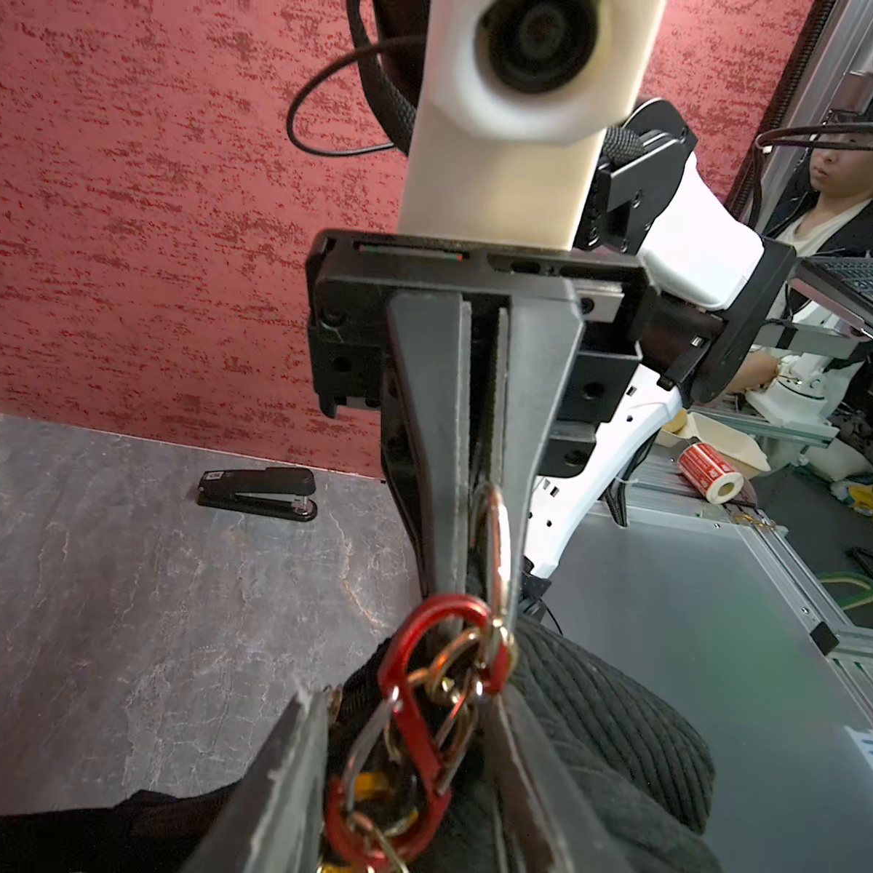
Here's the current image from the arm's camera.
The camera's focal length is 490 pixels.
What lateral and vertical jog brings the TCP onto the line toward the red clip located at 445,607, in centimetres?
right by 0.8; up by 1.6
How far ahead of the fingertips is the red clip located at 445,607, measured along the gripper's pointing direction, in centimetres? Just the number.
0.9
